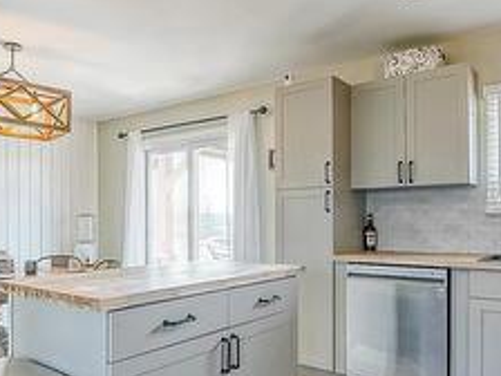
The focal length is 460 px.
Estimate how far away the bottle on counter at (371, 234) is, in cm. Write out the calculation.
Edges: (369, 212), (370, 251)
True size ≈ 31.6 cm
Size in pixels = √((370 - 369)² + (251 - 212)²) = 39 px
Distance = focal length · true size / size in pixels = 460 · 31.6 / 39 = 372.7 cm
